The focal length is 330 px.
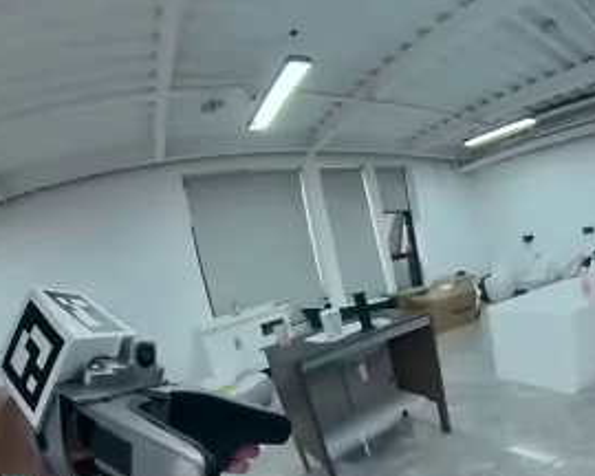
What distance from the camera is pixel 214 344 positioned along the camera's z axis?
3735mm

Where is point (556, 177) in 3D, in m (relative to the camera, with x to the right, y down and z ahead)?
(3.994, -1.293, 4.471)

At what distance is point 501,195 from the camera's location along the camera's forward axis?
18.233 ft

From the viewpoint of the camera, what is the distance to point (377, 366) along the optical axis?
6.519ft

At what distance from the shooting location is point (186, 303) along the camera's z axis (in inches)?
164.19

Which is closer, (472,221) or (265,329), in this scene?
(265,329)

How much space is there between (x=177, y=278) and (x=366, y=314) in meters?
3.19

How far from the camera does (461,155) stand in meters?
5.98

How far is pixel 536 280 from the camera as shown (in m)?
4.37

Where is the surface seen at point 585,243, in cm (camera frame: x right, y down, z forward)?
(434.3, -22.2, 398.5)

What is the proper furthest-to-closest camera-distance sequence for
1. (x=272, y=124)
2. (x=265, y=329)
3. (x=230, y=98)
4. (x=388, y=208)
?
(x=388, y=208) → (x=272, y=124) → (x=265, y=329) → (x=230, y=98)

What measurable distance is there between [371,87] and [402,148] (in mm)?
2130

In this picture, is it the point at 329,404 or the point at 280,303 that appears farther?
the point at 280,303

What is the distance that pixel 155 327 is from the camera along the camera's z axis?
397.4 centimetres

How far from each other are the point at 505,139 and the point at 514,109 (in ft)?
4.99

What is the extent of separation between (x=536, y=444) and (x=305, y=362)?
124.3cm

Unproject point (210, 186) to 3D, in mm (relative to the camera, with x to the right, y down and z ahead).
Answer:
(-1105, -665, 4653)

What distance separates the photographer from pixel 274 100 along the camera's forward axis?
3.08 m

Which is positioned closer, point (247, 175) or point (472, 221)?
point (247, 175)

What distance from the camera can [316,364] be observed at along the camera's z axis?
1362 mm

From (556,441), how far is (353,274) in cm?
410.1

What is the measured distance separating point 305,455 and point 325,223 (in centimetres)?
368.8

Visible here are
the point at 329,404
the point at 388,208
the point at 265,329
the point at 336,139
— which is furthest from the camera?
the point at 388,208
